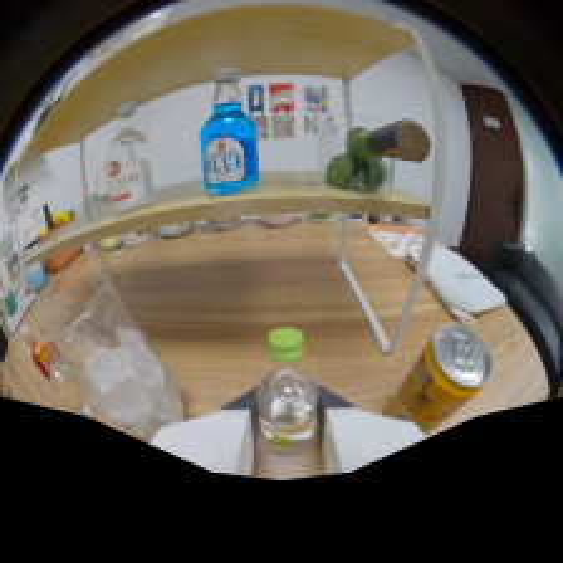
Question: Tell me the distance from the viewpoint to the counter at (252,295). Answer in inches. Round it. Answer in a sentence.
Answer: The counter at (252,295) sits 12 inches from the camera.

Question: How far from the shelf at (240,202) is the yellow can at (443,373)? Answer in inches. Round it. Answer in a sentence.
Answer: Measured point to point, the yellow can at (443,373) and the shelf at (240,202) are 6 inches apart.

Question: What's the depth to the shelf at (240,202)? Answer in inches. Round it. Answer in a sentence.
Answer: The distance between the lens and the shelf at (240,202) is 5 inches.

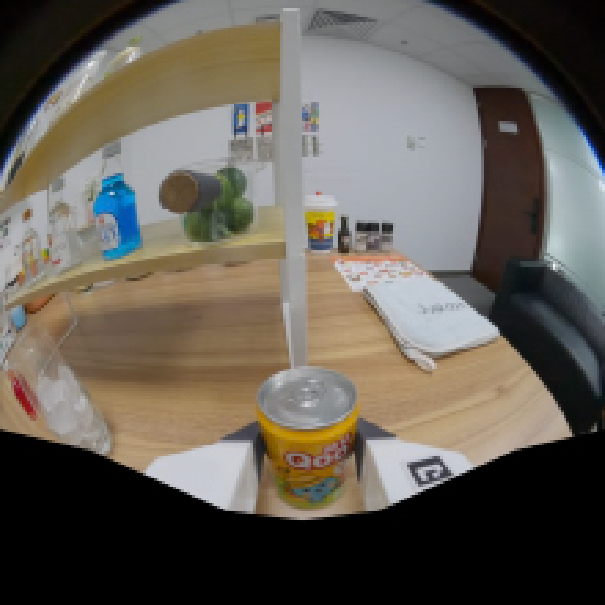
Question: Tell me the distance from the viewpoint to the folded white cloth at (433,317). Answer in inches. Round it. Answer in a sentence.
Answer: The folded white cloth at (433,317) sits 12 inches from the camera.

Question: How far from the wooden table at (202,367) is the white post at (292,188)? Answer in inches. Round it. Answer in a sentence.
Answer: Measured point to point, the white post at (292,188) and the wooden table at (202,367) are 9 inches apart.

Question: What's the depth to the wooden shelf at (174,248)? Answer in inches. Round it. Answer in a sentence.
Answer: The distance between the lens and the wooden shelf at (174,248) is 6 inches.

